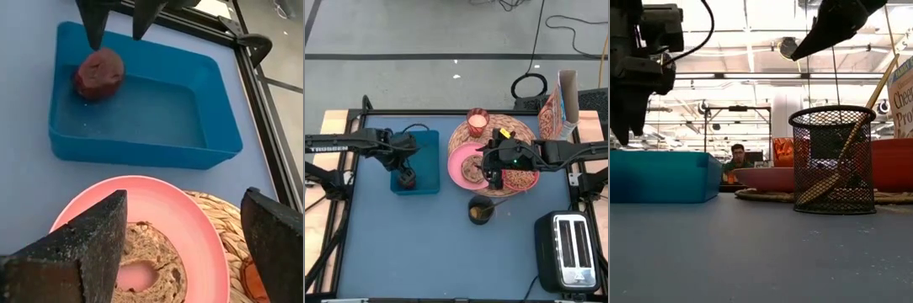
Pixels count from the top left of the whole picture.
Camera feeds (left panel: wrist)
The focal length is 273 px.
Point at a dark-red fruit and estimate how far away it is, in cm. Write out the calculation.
Location: (99, 75)
Opposite edges: (82, 97), (117, 55)
Size in the image = √((117 - 82)² + (97 - 55)²) = 55 px
Real size ≈ 7.5 cm
Distance from the camera = focal length · real size / size in the image = 273 · 7.5 / 55 = 37.2 cm
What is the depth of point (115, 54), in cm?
37.6
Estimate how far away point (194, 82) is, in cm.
47.8
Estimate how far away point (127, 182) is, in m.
0.309
